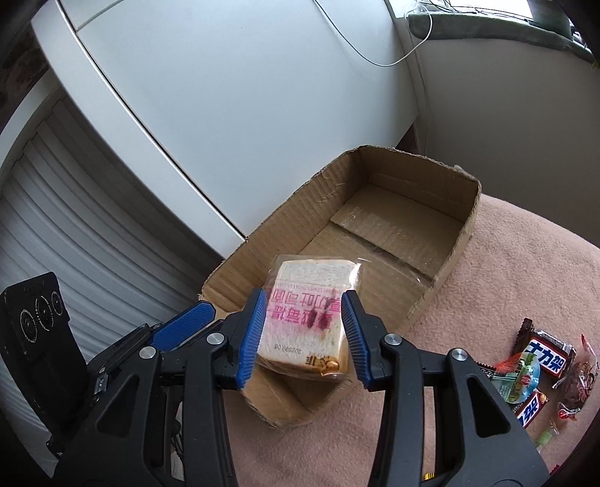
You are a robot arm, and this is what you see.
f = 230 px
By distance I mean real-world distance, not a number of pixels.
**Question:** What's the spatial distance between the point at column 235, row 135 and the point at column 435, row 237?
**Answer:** 10.1 inches

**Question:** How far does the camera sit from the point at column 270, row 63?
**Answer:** 9.6 inches

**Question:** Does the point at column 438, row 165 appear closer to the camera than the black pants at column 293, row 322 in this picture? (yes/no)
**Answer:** I don't see the black pants anywhere in the frame.

